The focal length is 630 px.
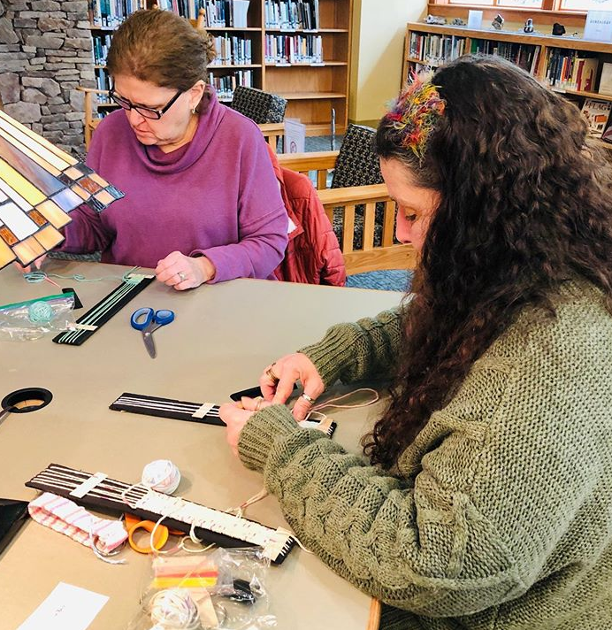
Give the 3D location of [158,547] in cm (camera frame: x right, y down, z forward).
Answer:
(-19, 29, 79)

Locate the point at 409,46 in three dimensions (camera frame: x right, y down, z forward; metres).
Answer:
(1.04, -2.70, 6.36)

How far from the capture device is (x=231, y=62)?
6008mm

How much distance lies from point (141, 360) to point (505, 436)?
74 cm

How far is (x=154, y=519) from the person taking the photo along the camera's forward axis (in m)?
0.82

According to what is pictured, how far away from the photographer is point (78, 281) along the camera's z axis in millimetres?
1526

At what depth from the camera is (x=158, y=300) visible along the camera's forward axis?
144 cm

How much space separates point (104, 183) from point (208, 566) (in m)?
0.51

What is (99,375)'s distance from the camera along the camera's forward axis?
1.15m

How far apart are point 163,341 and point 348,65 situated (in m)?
5.96

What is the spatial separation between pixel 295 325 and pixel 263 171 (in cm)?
54

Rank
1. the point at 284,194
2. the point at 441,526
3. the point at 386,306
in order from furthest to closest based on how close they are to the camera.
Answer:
the point at 284,194 > the point at 386,306 > the point at 441,526

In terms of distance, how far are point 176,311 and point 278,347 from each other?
0.29 m

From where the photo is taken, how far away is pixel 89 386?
1115mm

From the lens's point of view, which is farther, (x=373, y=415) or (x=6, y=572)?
(x=373, y=415)

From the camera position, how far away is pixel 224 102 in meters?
6.00

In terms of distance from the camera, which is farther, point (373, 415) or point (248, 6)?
point (248, 6)

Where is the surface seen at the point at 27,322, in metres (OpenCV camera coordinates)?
(-0.58, 0.02, 1.33)

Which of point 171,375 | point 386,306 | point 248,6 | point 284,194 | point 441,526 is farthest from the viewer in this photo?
point 248,6

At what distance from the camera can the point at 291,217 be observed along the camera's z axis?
6.25 feet

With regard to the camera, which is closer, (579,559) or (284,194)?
(579,559)

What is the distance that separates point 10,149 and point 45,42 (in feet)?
14.9

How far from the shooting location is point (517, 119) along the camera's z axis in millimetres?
765
